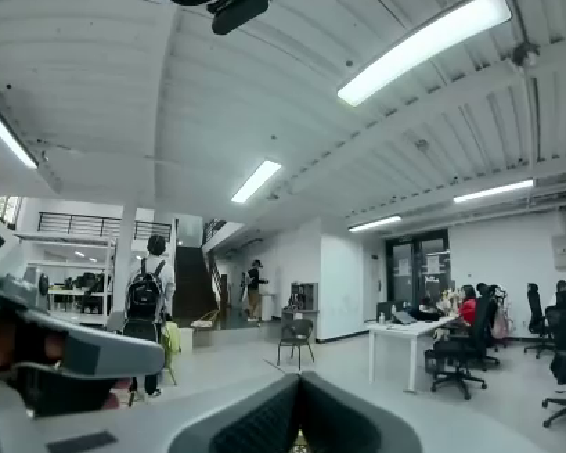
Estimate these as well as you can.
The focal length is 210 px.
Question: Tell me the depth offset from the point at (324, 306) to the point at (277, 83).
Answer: -2.33 metres

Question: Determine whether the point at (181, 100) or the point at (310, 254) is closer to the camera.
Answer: the point at (181, 100)

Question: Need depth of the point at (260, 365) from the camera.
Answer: 2.60 metres

